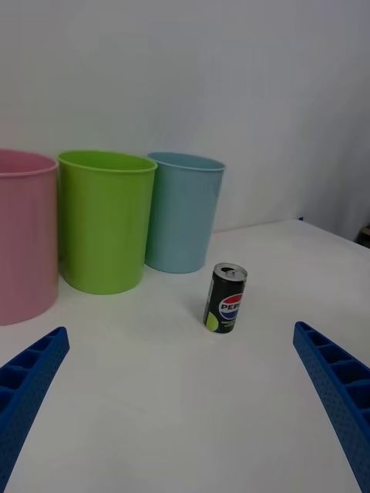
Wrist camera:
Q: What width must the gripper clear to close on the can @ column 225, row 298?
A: 5 cm
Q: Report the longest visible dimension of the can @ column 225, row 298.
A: 11 cm
